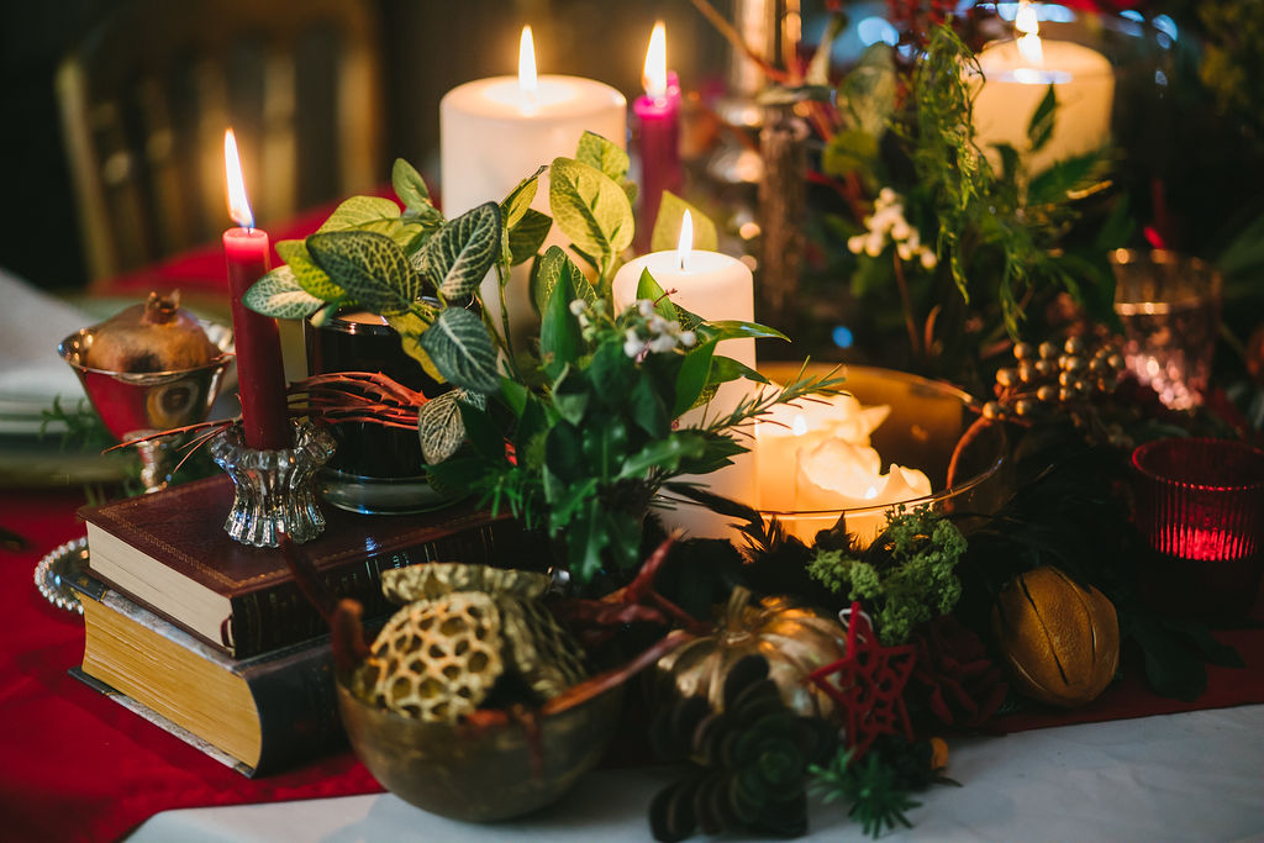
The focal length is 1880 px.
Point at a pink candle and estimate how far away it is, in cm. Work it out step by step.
Pixel: (252, 323)
Edges: (228, 128), (269, 451)
Size in pixels = sqrt((269 - 228)**2 + (451 - 128)**2) = 326 px
Real size ~ 14.2 cm
Depth = focal length * real size / size in pixels = 1880 * 14.2 / 326 = 81.9 cm
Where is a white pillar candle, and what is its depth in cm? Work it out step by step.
Pixel: (709, 303)
Edges: (686, 211), (727, 537)
Size in pixels = sqrt((727 - 686)**2 + (537 - 211)**2) = 329 px
Real size ~ 14.8 cm
Depth = focal length * real size / size in pixels = 1880 * 14.8 / 329 = 84.6 cm
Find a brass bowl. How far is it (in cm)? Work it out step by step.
Pixel: (479, 755)
Edges: (358, 755), (602, 753)
Size in pixels = sqrt((602 - 358)**2 + (755 - 753)**2) = 244 px
Real size ~ 9.6 cm
Depth = focal length * real size / size in pixels = 1880 * 9.6 / 244 = 74.0 cm
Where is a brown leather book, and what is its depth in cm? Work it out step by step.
Pixel: (258, 578)
Edges: (91, 567), (531, 551)
Size in pixels = sqrt((531 - 91)**2 + (567 - 551)**2) = 440 px
Real size ~ 19.6 cm
Depth = focal length * real size / size in pixels = 1880 * 19.6 / 440 = 83.7 cm
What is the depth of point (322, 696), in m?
0.815
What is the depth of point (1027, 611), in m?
0.844
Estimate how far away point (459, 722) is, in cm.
72.3
